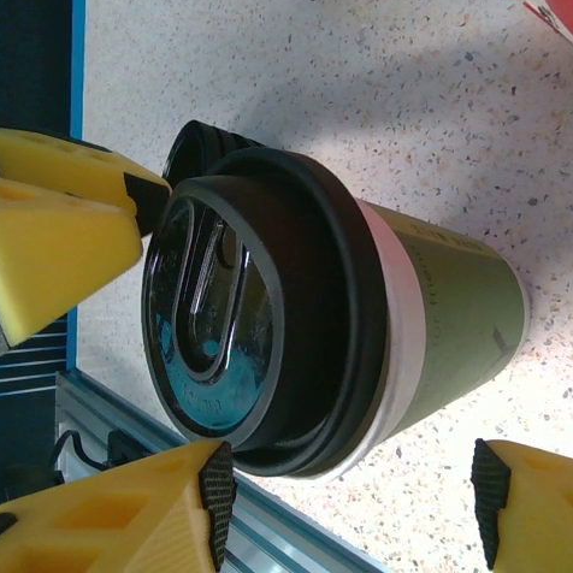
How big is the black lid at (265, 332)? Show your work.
Physical span ≈ 8.4 cm
Edges: (265, 148), (265, 474)
Span in the image = 474 - 148 = 326 px
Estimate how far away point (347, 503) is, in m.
0.265
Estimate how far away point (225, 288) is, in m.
0.122
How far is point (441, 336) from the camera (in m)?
0.127
